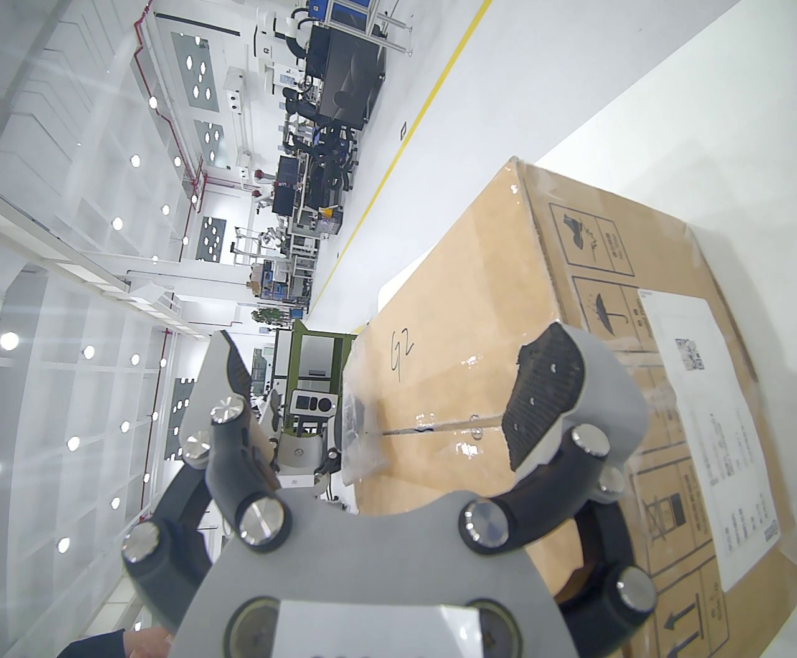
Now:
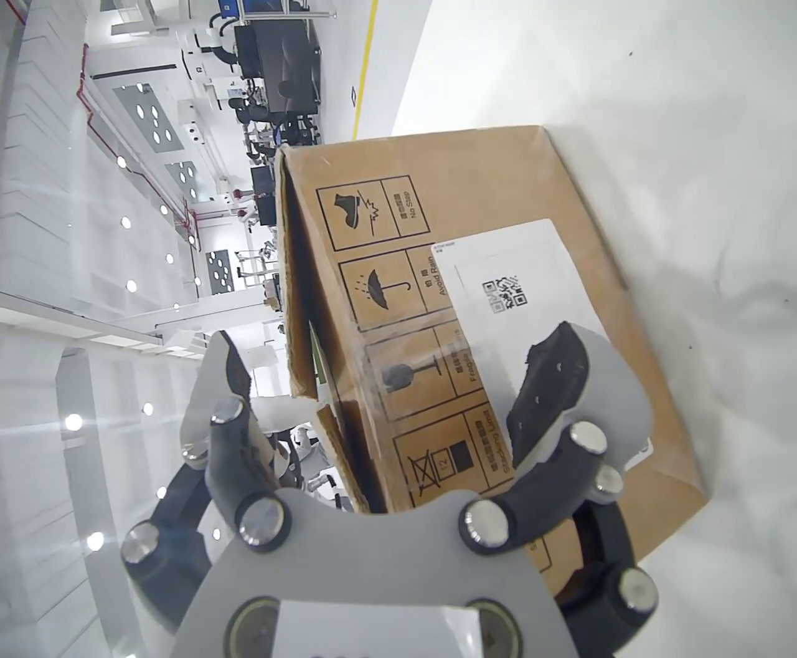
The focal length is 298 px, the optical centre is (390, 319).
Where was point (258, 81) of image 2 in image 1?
[317, 81]
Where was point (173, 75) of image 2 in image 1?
[234, 41]
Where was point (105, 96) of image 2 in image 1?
[161, 36]
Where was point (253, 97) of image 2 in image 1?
[307, 94]
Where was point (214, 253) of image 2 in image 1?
[212, 219]
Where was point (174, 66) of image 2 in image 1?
[238, 34]
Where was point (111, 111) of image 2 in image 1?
[161, 51]
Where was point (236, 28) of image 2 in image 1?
[314, 28]
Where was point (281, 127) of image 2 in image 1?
[323, 130]
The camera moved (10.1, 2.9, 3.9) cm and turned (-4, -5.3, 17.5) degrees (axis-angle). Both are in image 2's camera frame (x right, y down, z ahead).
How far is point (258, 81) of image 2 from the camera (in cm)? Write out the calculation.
Match in image 1: (317, 81)
Lens distortion: too large to triangulate
Depth by eye ≈ 294.0 cm
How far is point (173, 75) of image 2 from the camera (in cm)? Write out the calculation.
Match in image 1: (234, 41)
Lens distortion: too large to triangulate
Depth by eye ≈ 422.8 cm
